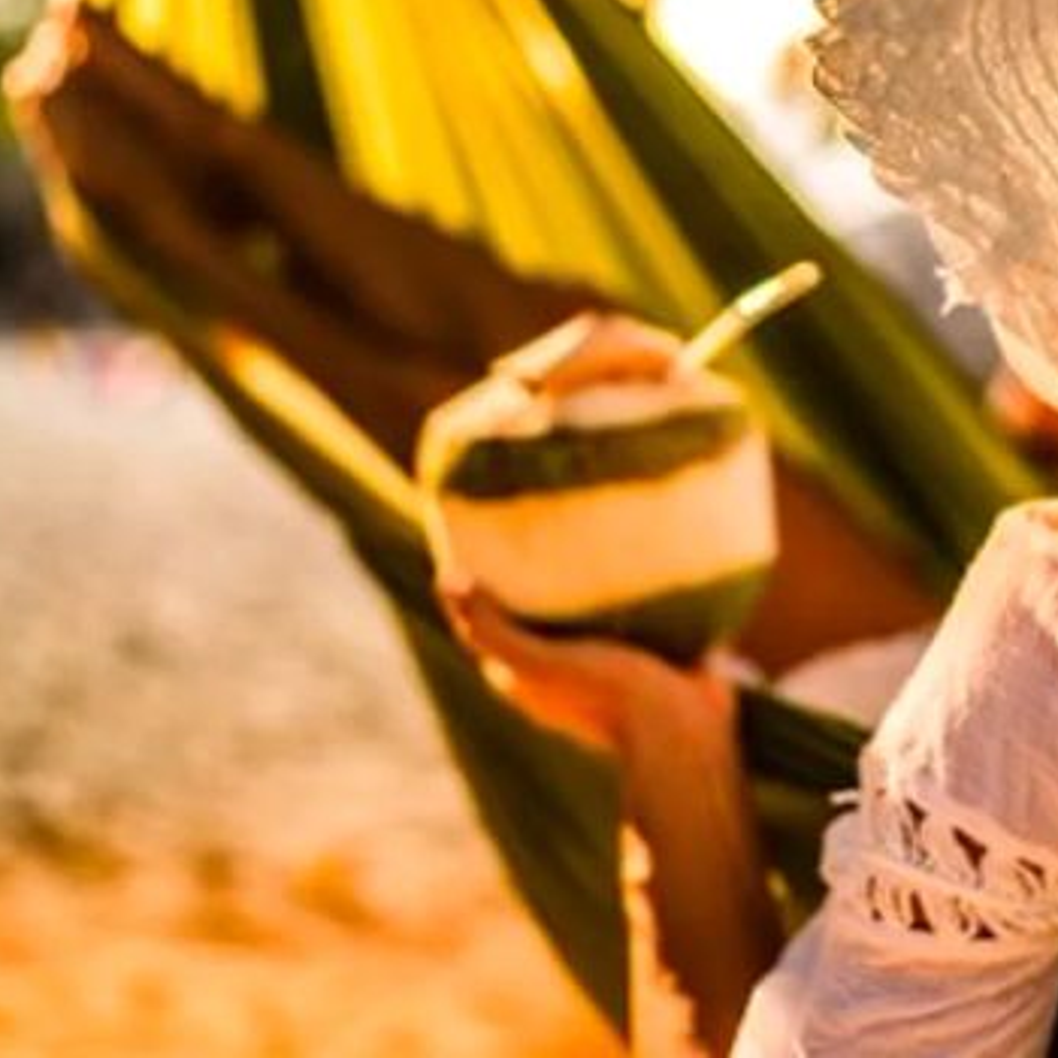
1. How far is the coconut drink from where the picture was taken? In feet, please. Round it. Answer in JSON.
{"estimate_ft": 6}
2. Camera distance of the spot at pixel column 397, row 497? In feet, please. Round it. Answer in JSON.
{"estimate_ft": 7}
3. What is the depth value of the spot at pixel column 188, row 149? In feet, please. Round it. Answer in JSON.
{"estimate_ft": 8}
4. At what distance from the camera does the spot at pixel column 506, row 300 appear? In feet, please. Round it. Answer in JSON.
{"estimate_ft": 8}
